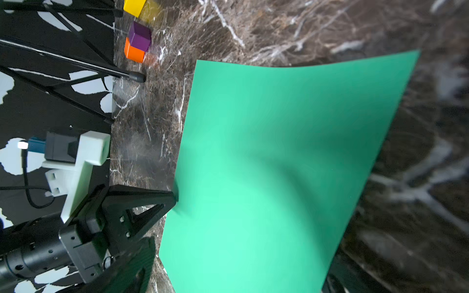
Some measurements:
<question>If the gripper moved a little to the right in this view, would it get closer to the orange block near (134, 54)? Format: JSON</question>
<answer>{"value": "no"}</answer>
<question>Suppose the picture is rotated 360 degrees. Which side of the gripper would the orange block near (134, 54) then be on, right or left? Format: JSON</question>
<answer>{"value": "left"}</answer>
